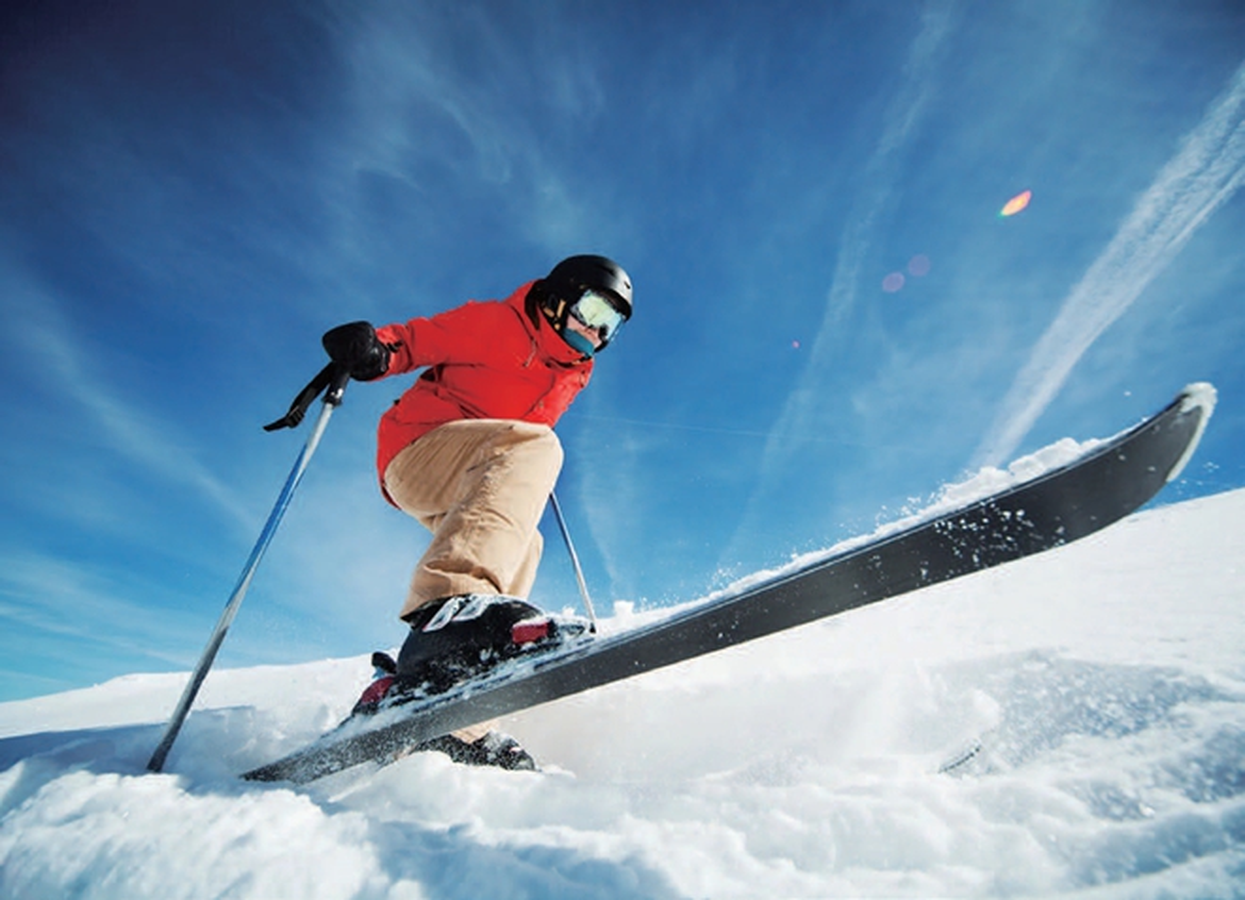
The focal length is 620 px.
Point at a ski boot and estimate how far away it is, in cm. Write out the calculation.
Pixel: (472, 640)
Endpoints: (398, 661), (585, 623)
Apparent span = √((585 − 398)² + (661 − 623)²) = 191 px
Physical span ≈ 30.0 cm
Depth = focal length × physical span / apparent span = 620 × 30.0 / 191 = 97.4 cm
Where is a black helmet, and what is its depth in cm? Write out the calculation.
Pixel: (576, 289)
Endpoints: (538, 306), (629, 278)
Apparent span = √((629 − 538)² + (306 − 278)²) = 95 px
Physical span ≈ 25.9 cm
Depth = focal length × physical span / apparent span = 620 × 25.9 / 95 = 169.0 cm
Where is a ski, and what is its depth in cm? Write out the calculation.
Pixel: (800, 589)
Endpoints: (249, 778), (1208, 416)
Apparent span = √((1208 − 249)² + (778 − 416)²) = 1025 px
Physical span ≈ 124.8 cm
Depth = focal length × physical span / apparent span = 620 × 124.8 / 1025 = 75.5 cm
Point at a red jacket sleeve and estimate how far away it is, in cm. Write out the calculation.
Pixel: (444, 338)
Endpoints: (393, 350), (510, 314)
Apparent span = √((510 − 393)² + (350 − 314)²) = 122 px
Physical span ≈ 30.2 cm
Depth = focal length × physical span / apparent span = 620 × 30.2 / 122 = 153.5 cm
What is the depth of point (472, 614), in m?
0.980
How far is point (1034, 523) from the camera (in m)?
0.711
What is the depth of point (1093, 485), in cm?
69.3
